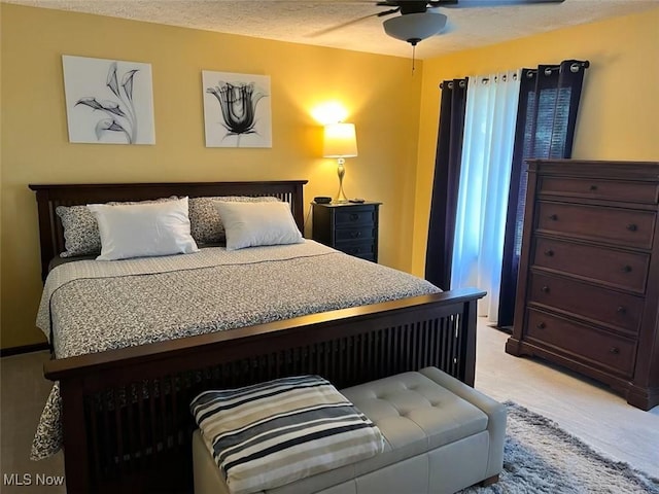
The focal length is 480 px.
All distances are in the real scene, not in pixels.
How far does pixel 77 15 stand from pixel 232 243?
1850 millimetres

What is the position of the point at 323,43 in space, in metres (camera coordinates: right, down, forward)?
(-0.05, -1.73, 4.06)

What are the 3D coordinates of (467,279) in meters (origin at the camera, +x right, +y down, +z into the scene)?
(1.28, 0.30, 4.40)

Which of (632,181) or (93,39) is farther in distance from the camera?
(93,39)

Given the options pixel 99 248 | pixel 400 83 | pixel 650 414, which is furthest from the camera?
pixel 400 83

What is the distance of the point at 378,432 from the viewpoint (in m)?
1.68

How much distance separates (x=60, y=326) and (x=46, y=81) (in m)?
2.04

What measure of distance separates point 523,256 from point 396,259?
1.81m

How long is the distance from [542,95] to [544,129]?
250 millimetres

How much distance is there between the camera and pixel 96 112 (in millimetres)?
3363

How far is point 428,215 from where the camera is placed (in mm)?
4828

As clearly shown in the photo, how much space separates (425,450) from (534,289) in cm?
191

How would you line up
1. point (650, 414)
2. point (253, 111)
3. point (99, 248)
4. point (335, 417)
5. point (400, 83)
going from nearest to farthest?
point (335, 417)
point (650, 414)
point (99, 248)
point (253, 111)
point (400, 83)

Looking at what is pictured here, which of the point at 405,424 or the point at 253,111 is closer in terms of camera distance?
the point at 405,424

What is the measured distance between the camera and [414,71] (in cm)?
474

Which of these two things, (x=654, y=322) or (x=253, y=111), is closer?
(x=654, y=322)

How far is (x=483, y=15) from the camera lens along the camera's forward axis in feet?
10.3

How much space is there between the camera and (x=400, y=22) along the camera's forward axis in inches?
94.1

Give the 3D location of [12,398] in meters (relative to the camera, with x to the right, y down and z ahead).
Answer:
(-1.81, 0.87, 2.73)

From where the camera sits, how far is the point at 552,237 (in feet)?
10.4

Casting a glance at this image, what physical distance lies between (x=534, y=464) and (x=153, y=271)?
2.17m

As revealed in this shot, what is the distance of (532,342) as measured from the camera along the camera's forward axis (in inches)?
131

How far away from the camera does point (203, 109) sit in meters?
3.75
